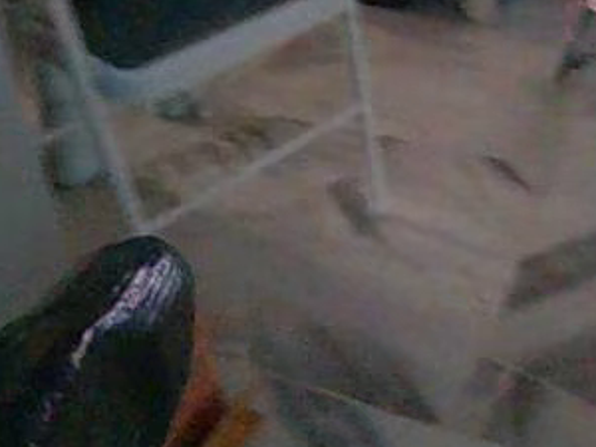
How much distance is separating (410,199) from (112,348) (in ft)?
3.97

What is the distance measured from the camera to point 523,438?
3.060 feet

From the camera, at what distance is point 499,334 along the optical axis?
41.48 inches

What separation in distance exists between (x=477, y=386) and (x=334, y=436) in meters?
0.19

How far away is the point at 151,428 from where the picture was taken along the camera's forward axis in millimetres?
89

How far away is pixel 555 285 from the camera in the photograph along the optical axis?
1125 mm

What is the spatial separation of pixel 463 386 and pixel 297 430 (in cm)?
21.6

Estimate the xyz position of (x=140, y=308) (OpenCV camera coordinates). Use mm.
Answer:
(-16, 9, 86)

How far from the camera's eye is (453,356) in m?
1.02

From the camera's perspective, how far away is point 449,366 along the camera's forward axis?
1.01 meters

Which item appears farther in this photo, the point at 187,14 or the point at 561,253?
the point at 561,253

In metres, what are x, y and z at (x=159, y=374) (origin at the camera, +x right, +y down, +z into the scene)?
(-0.015, 0.017, 0.090)

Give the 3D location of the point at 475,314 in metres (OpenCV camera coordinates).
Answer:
(0.243, 0.125, 1.083)

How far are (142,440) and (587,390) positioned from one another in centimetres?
99.0

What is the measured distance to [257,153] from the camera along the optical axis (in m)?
1.36

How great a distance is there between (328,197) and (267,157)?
0.25 meters

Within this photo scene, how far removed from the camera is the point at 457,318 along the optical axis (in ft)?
3.53

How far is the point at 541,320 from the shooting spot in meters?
1.07

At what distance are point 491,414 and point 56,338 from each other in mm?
946
